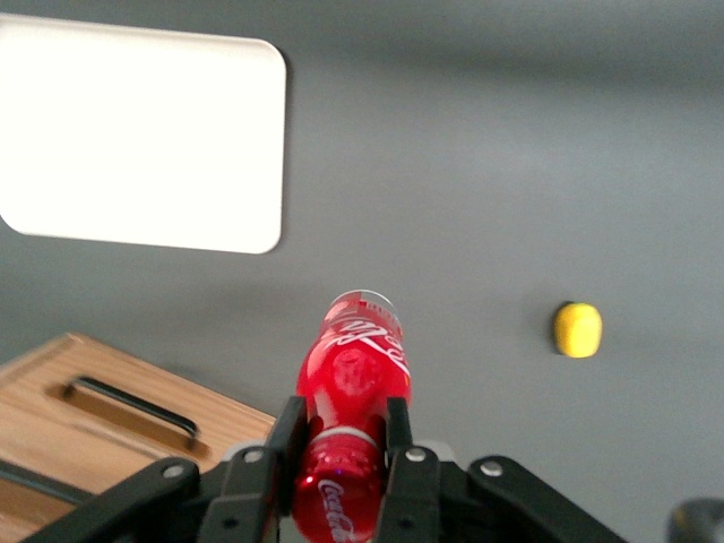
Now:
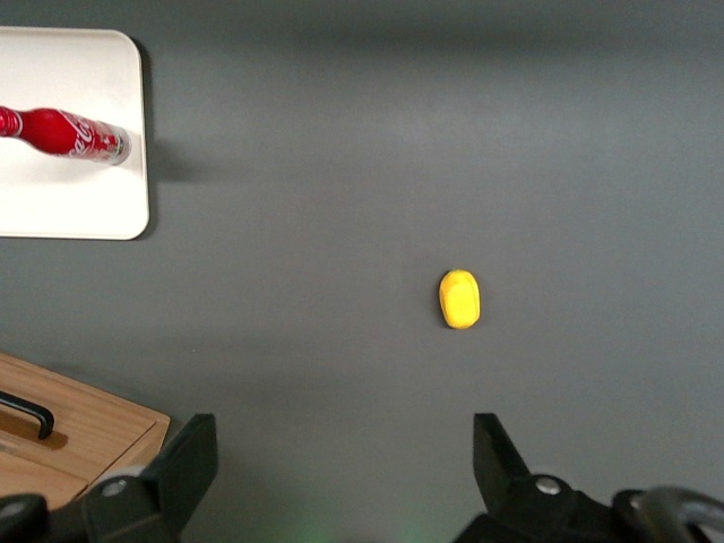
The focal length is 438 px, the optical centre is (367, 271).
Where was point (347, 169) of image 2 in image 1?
[483, 195]
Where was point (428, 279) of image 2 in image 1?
[546, 307]
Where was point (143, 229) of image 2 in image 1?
[275, 243]
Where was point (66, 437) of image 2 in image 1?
[206, 446]
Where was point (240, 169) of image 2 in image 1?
[374, 188]
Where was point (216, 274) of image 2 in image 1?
[340, 290]
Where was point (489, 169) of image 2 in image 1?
[622, 204]
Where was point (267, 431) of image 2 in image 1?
hidden
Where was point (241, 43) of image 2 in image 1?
[389, 59]
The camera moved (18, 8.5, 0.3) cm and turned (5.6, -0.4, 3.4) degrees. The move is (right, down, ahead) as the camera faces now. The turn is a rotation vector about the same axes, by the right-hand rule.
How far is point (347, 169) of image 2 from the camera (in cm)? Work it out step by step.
In image 1: (483, 195)
Lens distortion: small
With the camera's turn undone = (483, 195) rotated by (-5.6, 0.4, -3.4) degrees = (481, 232)
Disparity in x = 481 − 347 = 134 px
Pixels from centre = 481 − 367 = 114 px
Depth = (focal length × move right − pixels from centre × move ahead) ÷ disparity = (438 × 18 − 114 × 0.3) ÷ 134 = (7884 − 34.2) ÷ 134 = 7849.8 ÷ 134 = 58.6 cm
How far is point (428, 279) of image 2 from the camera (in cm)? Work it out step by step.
In image 1: (546, 307)
Lens distortion: small
With the camera's turn undone = (546, 307) rotated by (-5.6, 0.4, -3.4) degrees = (555, 340)
Disparity in x = 555 − 428 = 127 px
Pixels from centre = 555 − 367 = 188 px
Depth = (focal length × move right − pixels from centre × move ahead) ÷ disparity = (438 × 18 − 188 × 0.3) ÷ 127 = (7884 − 56.4) ÷ 127 = 7827.6 ÷ 127 = 61.6 cm
